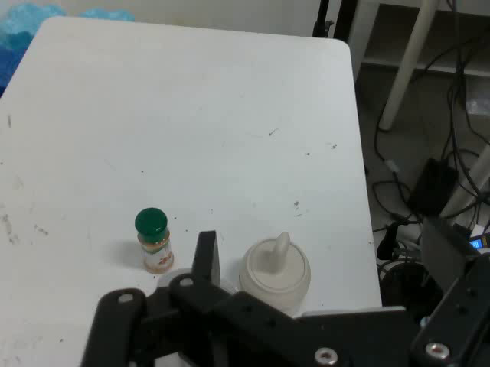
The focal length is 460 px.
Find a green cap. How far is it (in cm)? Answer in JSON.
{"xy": [150, 222], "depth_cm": 52.2}
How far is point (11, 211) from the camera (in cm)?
63.8
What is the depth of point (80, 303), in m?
0.566
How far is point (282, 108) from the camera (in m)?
0.789
